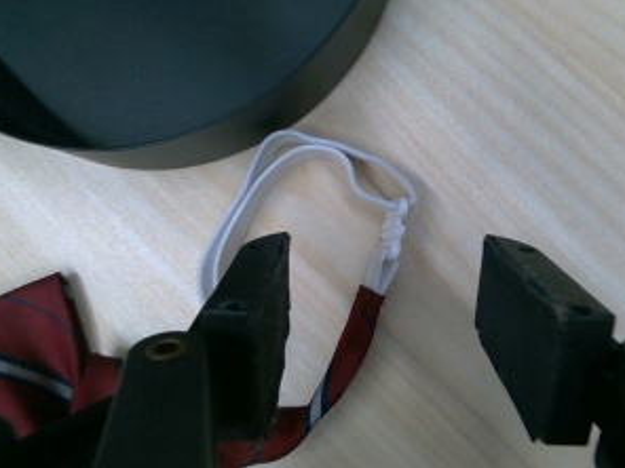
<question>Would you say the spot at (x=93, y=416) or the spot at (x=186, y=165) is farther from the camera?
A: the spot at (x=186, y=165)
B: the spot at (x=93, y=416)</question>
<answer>A</answer>
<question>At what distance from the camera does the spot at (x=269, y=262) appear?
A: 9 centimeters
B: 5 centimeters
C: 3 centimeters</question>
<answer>A</answer>
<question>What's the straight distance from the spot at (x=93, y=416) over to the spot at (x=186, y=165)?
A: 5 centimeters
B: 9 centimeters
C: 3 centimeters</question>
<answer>B</answer>
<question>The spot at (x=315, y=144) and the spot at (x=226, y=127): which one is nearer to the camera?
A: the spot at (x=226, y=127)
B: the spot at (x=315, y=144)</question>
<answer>A</answer>
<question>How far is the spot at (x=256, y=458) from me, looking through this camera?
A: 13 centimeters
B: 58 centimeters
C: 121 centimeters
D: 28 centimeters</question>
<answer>A</answer>
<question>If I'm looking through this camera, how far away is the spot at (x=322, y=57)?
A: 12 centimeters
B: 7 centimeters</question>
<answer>A</answer>
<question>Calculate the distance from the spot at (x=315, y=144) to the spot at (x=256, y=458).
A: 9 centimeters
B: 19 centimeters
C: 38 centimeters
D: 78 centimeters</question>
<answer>A</answer>
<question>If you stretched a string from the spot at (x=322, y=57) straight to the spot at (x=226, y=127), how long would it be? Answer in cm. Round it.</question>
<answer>3 centimeters</answer>
